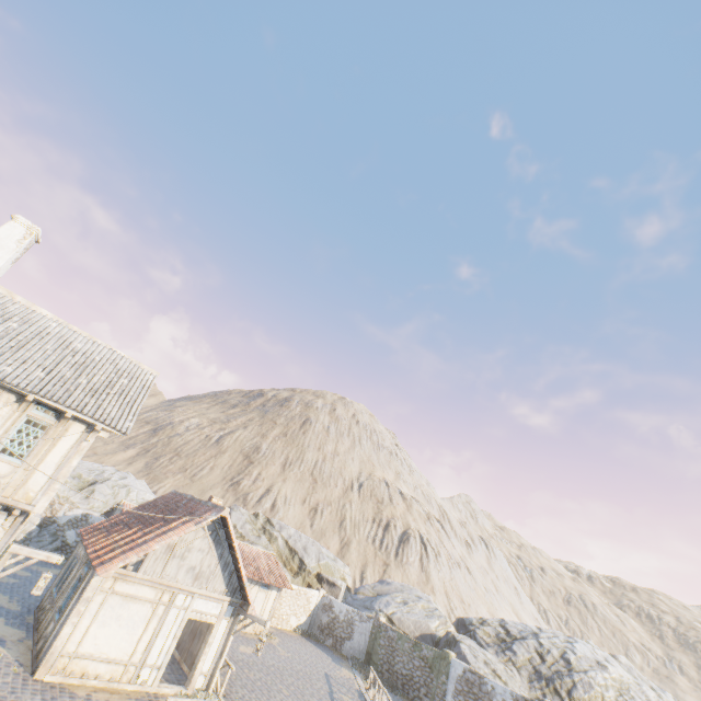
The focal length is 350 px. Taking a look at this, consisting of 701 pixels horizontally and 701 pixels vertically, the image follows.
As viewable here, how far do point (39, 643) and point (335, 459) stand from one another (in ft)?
220

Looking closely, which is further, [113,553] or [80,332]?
[80,332]

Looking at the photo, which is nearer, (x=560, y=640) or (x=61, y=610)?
(x=61, y=610)

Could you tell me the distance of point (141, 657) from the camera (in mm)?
12234

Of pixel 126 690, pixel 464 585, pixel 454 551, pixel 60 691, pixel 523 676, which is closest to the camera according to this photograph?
pixel 60 691

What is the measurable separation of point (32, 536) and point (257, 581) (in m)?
15.1

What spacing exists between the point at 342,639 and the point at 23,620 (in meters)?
22.1

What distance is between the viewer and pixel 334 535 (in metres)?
55.5

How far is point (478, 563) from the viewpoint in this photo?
2975 inches

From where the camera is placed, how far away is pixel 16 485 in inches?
425

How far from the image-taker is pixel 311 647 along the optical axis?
83.1ft

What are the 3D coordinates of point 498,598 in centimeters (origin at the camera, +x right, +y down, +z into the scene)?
(2856, 4773, 6744)

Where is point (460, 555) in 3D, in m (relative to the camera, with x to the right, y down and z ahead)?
(20.92, 39.04, 66.62)

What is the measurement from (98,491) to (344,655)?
23.4 m

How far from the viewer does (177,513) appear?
15453 millimetres

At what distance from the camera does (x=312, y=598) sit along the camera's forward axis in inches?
1172

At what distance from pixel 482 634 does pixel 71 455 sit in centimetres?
3278

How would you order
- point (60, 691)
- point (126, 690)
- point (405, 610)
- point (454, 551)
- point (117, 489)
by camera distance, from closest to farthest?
point (60, 691), point (126, 690), point (405, 610), point (117, 489), point (454, 551)

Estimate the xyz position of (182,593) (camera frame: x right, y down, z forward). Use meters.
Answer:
(-6.41, 9.25, 13.37)

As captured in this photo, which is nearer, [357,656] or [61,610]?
[61,610]

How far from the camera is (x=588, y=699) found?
22.8 m

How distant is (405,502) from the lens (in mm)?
71562

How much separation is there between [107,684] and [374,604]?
23545mm
